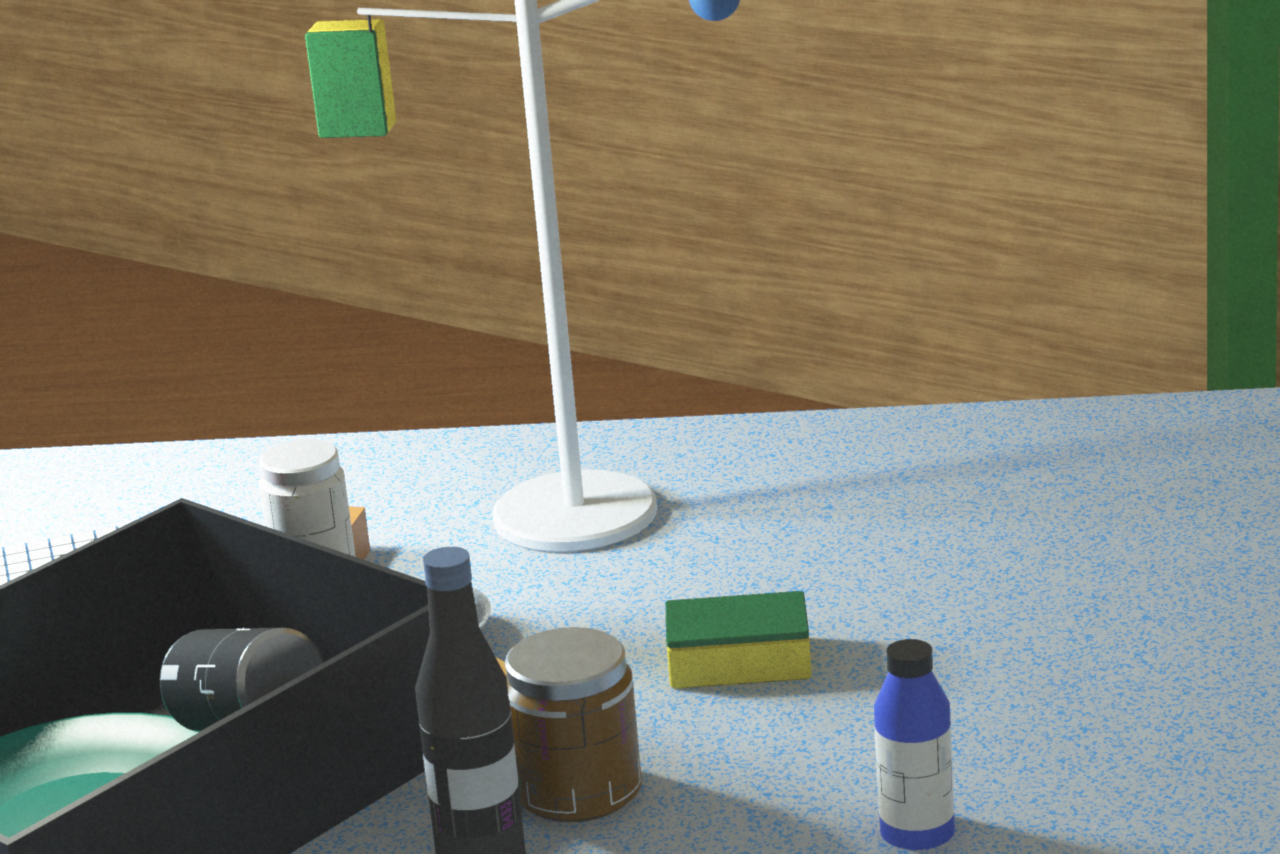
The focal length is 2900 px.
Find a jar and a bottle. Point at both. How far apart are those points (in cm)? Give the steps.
Jar: pixel (573, 724), depth ≈ 194.8 cm
Bottle: pixel (913, 751), depth ≈ 188.9 cm
Difference across the image ≈ 22.3 cm
Depth difference = 194.8 − 188.9 = 5.9 cm
Distance = √(difference across the image² + depth difference²) = √(22.3² + 5.9²) = 23.1 cm
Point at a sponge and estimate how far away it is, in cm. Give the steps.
Pixel: (737, 639)
Edge pixels: (666, 644), (808, 634)
Apparent size = √((808 − 666)² + (644 − 634)²) = 142 px
True size ≈ 10.4 cm
Distance = focal length × true size ÷ apparent size = 2900 × 10.4 ÷ 142 = 212.4 cm
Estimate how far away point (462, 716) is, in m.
1.864
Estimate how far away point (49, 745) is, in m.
2.103
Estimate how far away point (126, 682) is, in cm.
221.7
